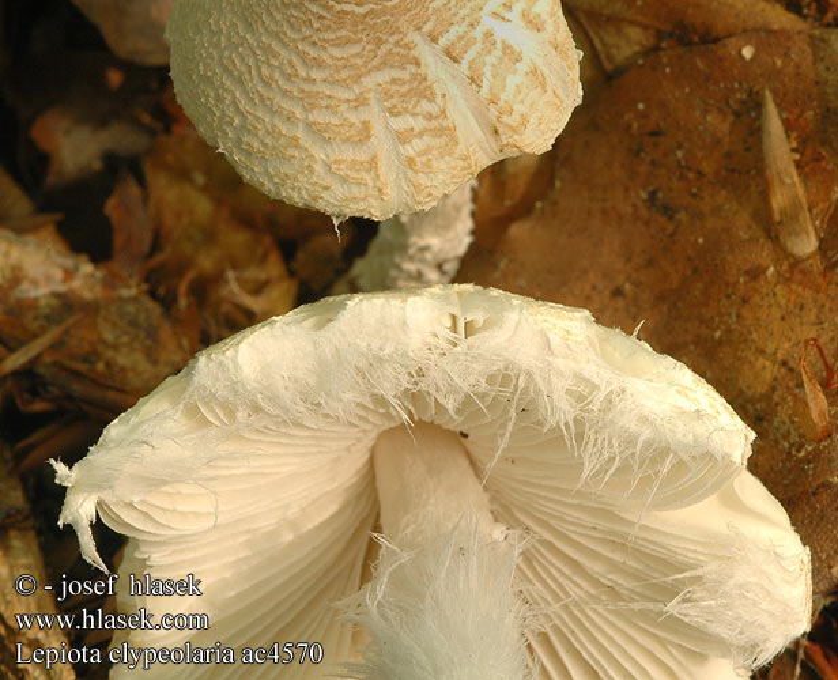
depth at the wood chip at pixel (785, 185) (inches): 4.0
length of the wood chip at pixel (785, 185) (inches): 0.6
